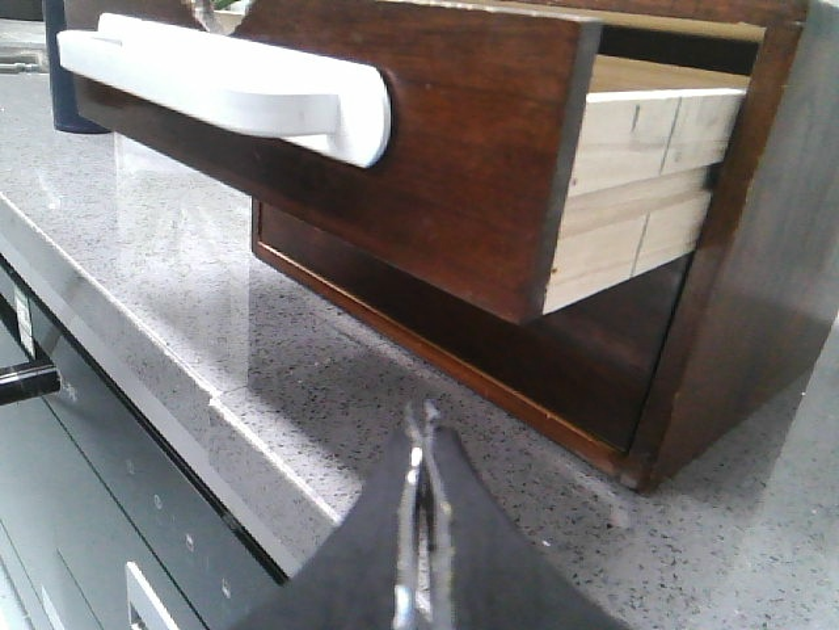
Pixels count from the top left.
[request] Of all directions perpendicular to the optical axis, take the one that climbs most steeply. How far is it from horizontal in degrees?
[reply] approx. 65°
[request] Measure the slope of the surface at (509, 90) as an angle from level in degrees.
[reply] approx. 87°
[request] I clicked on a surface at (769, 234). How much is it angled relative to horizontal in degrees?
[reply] approx. 90°
